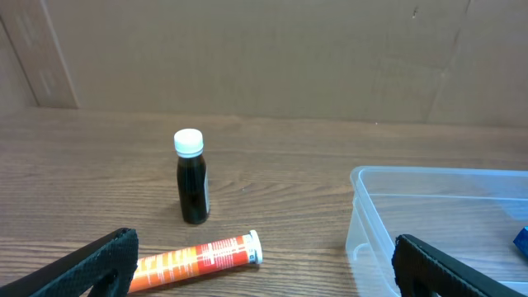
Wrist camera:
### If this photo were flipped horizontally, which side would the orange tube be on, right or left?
Right

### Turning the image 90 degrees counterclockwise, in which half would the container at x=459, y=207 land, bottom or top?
Top

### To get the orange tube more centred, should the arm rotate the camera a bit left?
Yes

